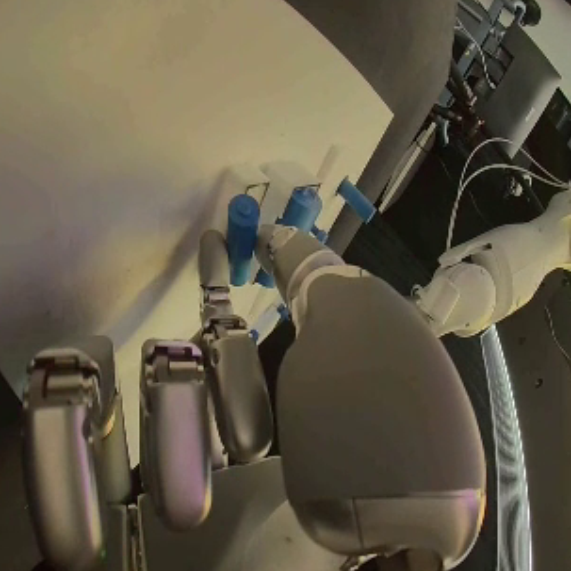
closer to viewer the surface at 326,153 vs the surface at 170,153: The surface at 170,153
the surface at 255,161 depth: 125 millimetres
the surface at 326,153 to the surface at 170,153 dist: 141 millimetres
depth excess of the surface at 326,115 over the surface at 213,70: 82 millimetres
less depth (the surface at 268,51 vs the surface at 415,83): The surface at 268,51
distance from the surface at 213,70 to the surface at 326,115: 101 millimetres
